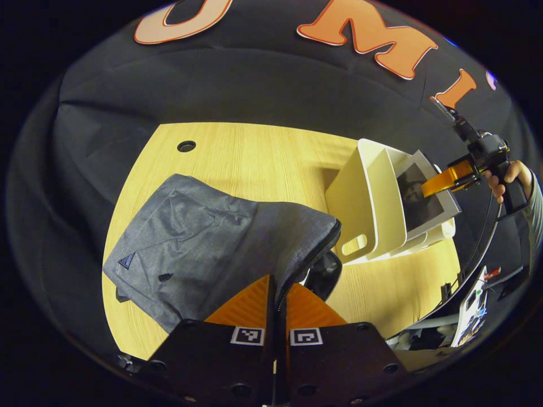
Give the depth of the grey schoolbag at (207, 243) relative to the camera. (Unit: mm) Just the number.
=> 306
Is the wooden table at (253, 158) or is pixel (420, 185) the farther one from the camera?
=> wooden table at (253, 158)
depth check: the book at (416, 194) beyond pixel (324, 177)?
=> no
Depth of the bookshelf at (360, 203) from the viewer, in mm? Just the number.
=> 315
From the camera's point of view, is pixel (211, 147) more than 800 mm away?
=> no
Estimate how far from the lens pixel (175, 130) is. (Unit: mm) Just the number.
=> 505
